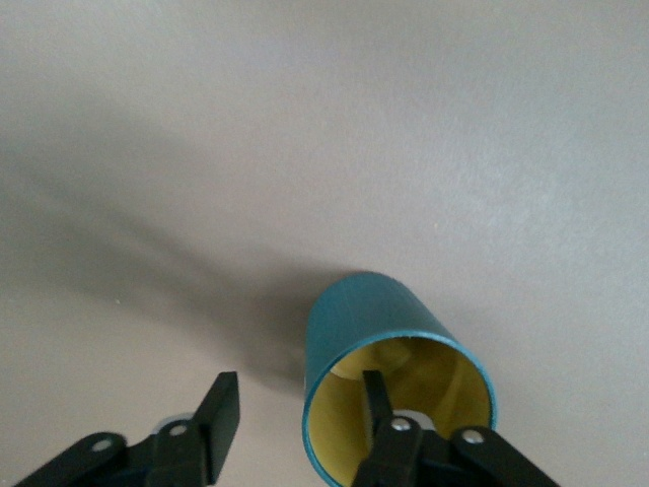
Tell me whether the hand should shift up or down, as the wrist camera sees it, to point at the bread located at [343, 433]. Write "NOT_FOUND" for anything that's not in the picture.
NOT_FOUND

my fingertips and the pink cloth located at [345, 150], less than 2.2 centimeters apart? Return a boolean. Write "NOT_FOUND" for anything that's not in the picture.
NOT_FOUND

